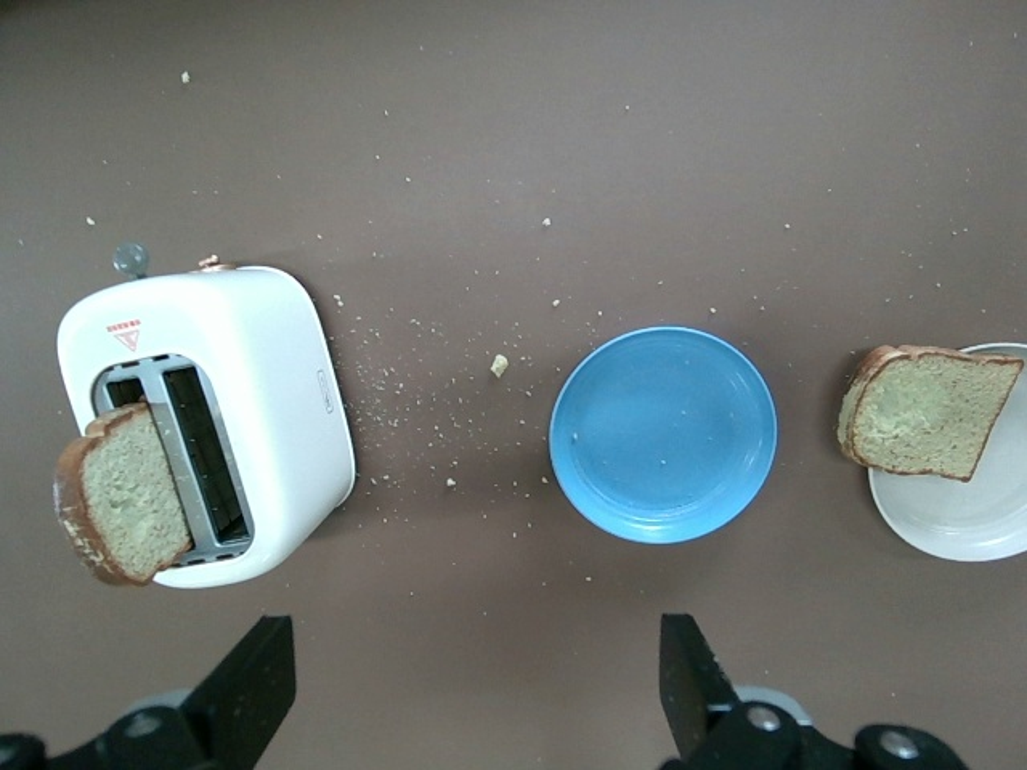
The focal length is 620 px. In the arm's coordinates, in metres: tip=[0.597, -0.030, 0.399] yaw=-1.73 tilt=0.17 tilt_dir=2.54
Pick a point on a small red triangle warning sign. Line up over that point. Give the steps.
Small red triangle warning sign: pixel (125, 340)
Spot straight below the gripper: (539, 353)
Offset right in the picture ≈ -0.265 m
Offset up in the picture ≈ 0.042 m
Picture right, in the arm's axes = (cos(yaw), sin(yaw)) = (cos(-1.73), sin(-1.73)) = (-0.159, -0.987)
Picture up, in the arm's axes = (-sin(yaw), cos(yaw)) = (0.987, -0.159)
Move = offset right × picture right + offset up × picture up = -0.265 × (-0.159, -0.987) + 0.042 × (0.987, -0.159) = (0.084, 0.255) m
Target = tip + move = (0.597, -0.030) + (0.084, 0.255) = (0.681, 0.225) m
Length of the move = √(0.084² + 0.255²) = 0.268 m
Lined up before the move (within 0.02 m)? 0.268 ≥ 0.02, so no
